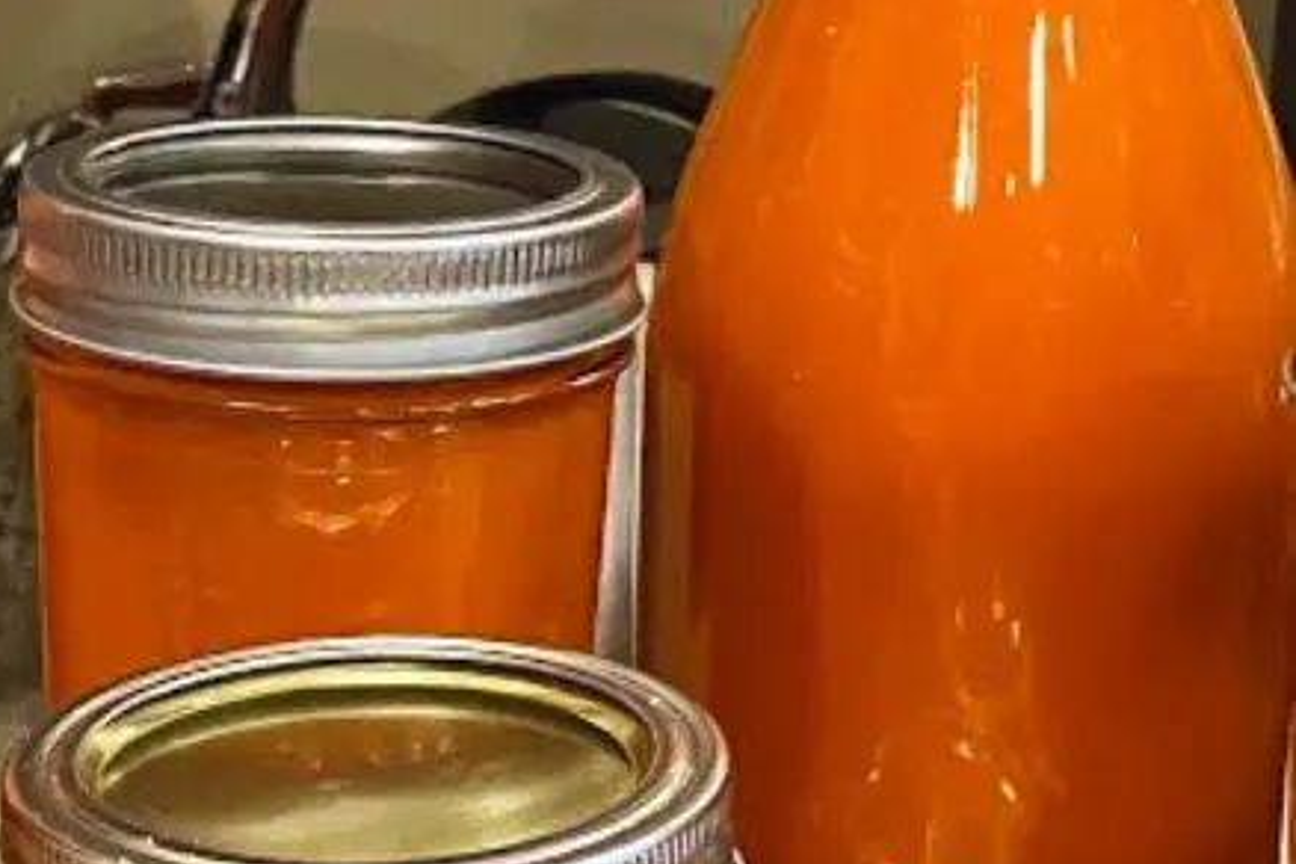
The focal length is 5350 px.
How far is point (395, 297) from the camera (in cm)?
60.9
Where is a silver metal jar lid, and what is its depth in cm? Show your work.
Position in the image: (371, 844)
Endpoints: (7, 856), (729, 832)
Size in pixels = √((729 − 7)² + (856 − 832)²) = 722 px
Real size ≈ 7.3 cm
Distance = focal length × real size ÷ size in pixels = 5350 × 7.3 ÷ 722 = 54.1 cm
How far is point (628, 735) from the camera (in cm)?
56.1
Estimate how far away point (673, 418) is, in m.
0.664
